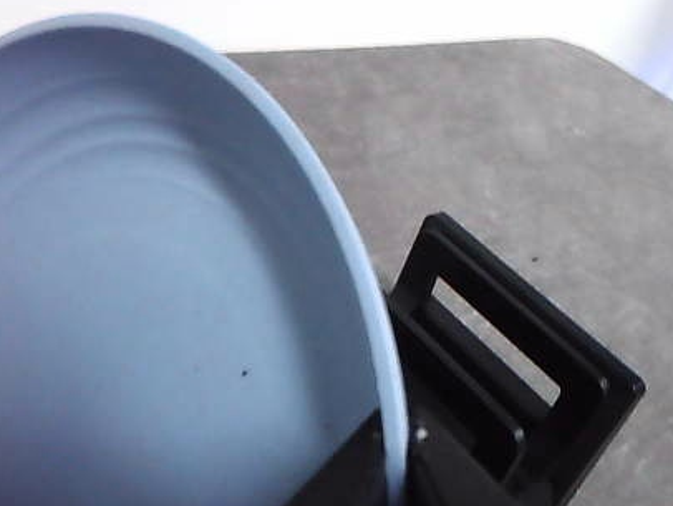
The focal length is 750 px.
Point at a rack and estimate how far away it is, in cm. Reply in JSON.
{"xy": [527, 385], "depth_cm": 31.3}
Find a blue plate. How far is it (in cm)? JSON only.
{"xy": [105, 350], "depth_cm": 16.8}
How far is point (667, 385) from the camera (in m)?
0.409
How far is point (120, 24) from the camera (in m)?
0.151
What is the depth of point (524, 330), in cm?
30.0
